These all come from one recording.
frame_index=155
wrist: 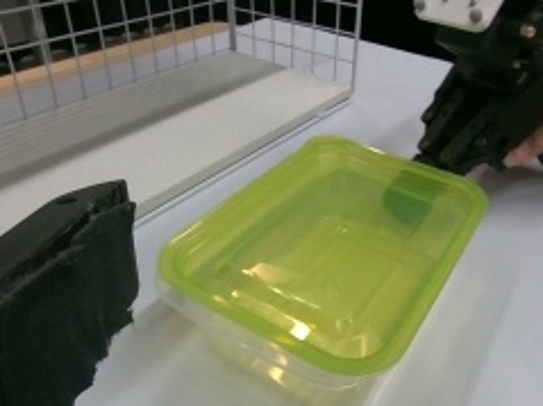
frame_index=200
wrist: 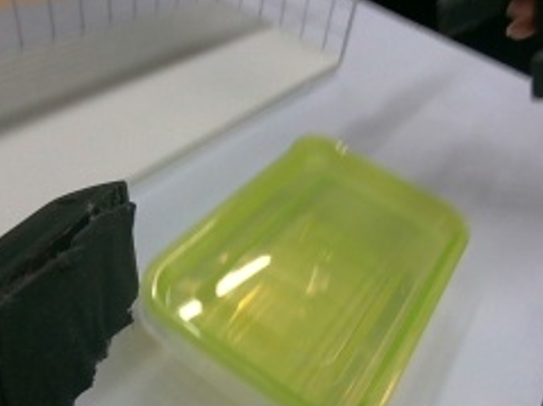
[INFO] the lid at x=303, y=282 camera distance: 27.9 centimetres
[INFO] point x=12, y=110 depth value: 32.5 centimetres
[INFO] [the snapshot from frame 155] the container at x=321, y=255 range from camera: 28.8 centimetres
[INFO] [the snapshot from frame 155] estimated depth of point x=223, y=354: 23.4 centimetres
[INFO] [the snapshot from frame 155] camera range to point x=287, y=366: 18.9 centimetres
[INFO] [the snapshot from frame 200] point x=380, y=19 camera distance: 56.4 centimetres
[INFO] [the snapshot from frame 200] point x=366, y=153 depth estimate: 37.6 centimetres
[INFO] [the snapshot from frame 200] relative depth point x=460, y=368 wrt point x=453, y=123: -17.2 centimetres
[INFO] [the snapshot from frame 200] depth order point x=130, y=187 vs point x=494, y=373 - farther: point x=130, y=187
